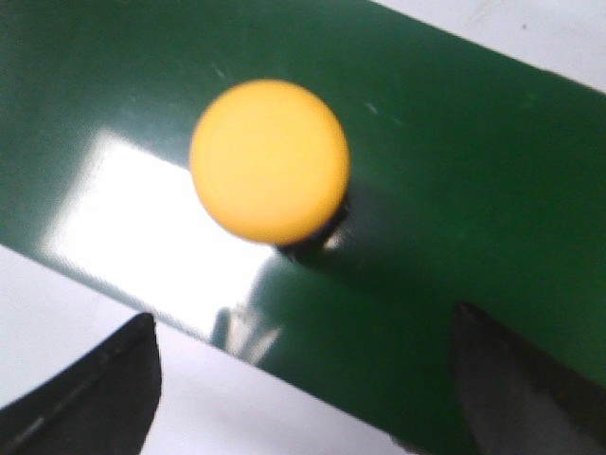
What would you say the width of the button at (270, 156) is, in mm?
35 mm
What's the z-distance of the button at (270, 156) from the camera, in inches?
4 in
